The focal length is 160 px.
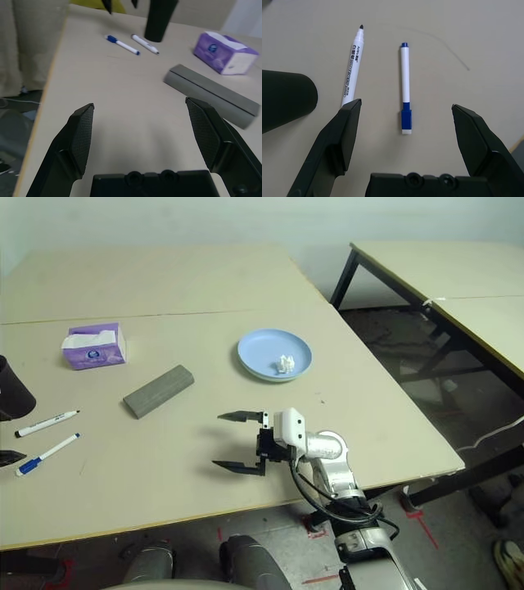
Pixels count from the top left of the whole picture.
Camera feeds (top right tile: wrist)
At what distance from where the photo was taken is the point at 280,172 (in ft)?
0.870

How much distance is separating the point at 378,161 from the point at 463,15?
0.726 ft

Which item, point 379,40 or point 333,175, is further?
point 379,40

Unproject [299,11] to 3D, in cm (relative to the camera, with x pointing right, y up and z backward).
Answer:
(-12.7, 12.2, -21.9)

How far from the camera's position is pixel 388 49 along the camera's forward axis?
208mm

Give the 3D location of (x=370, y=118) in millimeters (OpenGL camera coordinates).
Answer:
(-31, -27, -226)

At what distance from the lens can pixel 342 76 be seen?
224 millimetres

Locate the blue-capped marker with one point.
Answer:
[404, 88]

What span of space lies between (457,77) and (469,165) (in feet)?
0.421

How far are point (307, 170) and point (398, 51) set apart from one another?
0.563ft

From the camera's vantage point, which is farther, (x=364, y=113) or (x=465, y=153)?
(x=364, y=113)

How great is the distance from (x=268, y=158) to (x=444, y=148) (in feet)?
0.923

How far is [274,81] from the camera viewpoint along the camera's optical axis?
16.5 cm

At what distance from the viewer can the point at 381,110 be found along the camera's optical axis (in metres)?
0.222

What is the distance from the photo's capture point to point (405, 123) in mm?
210

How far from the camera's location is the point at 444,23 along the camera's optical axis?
0.192 meters

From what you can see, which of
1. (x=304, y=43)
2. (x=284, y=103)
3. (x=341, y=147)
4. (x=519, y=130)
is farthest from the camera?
(x=304, y=43)

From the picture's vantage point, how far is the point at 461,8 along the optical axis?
0.613 ft
